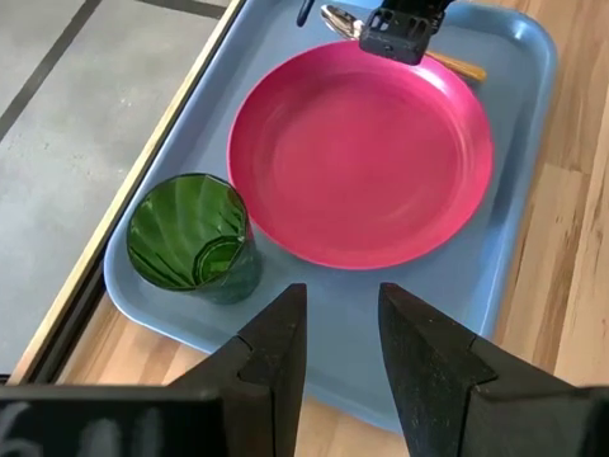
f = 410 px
Q1. From the camera, how far is pixel x=267, y=34? Tell me briefly.
A1. Maybe 0.499 m.

Q2. I wonder if pixel x=278, y=411 is further away from the camera than pixel x=24, y=94.
A2. nope

Q3. Distance of pixel x=292, y=197 from the lens? Tell me briefly.
A3. Close to 0.409 m.

Q4. the depth at pixel x=230, y=207? Tell me briefly.
A4. Approximately 0.326 m.

